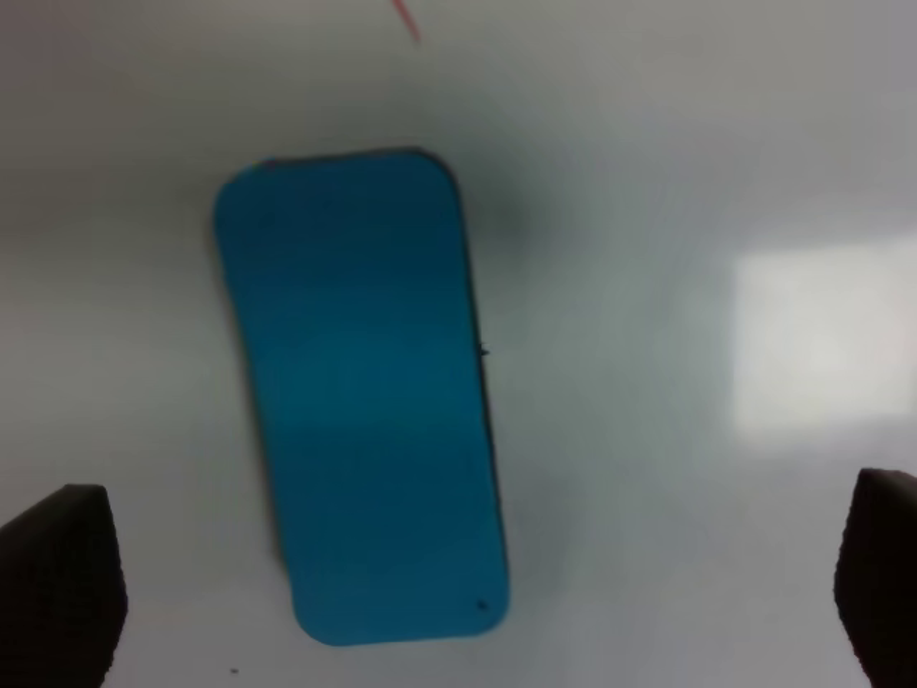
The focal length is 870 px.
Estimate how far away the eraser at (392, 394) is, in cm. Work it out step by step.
Actual span ≈ 5.2 cm
Opposite edges: (254, 417), (483, 379)
Span in the image = √((483 - 254)² + (417 - 379)²) = 232 px
Distance = focal length · actual span / span in the image = 870 · 5.2 / 232 = 19.5 cm
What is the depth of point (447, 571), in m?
0.20
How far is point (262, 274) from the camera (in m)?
0.19
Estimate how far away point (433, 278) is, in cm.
18.8
